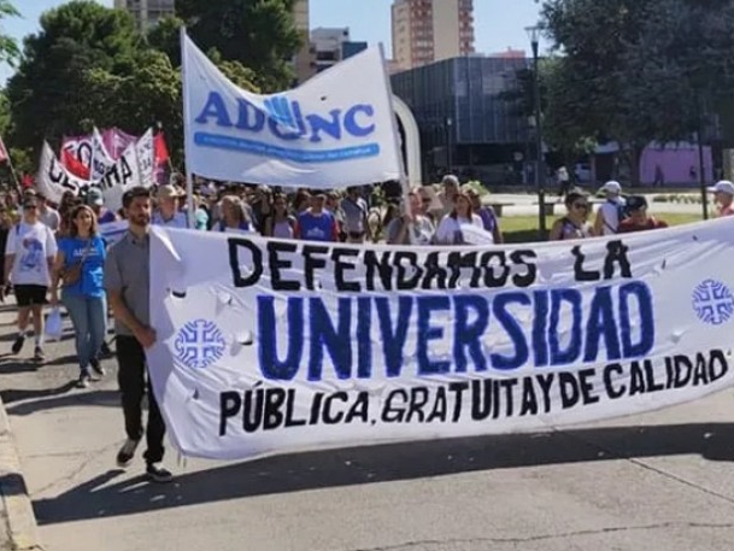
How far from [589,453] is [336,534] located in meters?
2.32

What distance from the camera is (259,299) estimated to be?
25.1 feet

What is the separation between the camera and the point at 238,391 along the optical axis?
293 inches

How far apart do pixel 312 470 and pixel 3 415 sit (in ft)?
9.77

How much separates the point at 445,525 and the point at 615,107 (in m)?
23.7

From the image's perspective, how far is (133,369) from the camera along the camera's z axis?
25.0ft

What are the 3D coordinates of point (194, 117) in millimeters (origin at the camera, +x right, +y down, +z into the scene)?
(-1301, -1193, 9135)

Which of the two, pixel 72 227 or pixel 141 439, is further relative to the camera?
pixel 72 227

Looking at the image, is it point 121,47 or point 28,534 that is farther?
point 121,47

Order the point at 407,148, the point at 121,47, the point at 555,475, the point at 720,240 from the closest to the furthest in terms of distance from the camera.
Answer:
1. the point at 555,475
2. the point at 720,240
3. the point at 407,148
4. the point at 121,47

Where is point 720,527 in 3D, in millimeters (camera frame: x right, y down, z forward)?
(1801, 1285, 6092)

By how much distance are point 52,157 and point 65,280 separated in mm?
10524

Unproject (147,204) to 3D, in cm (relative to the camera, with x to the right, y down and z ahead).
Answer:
(-141, -46, 780)

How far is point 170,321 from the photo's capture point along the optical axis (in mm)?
7385

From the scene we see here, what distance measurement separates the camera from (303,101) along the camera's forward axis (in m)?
9.42

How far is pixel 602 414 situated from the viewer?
8.15m

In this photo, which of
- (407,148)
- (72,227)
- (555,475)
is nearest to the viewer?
(555,475)

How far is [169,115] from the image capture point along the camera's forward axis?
45.5m

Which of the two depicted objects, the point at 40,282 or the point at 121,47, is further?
the point at 121,47

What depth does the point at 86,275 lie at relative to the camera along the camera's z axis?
10983 mm

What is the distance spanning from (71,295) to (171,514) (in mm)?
4749

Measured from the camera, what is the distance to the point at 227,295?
7.55 meters

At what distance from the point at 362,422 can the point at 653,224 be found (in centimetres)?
415
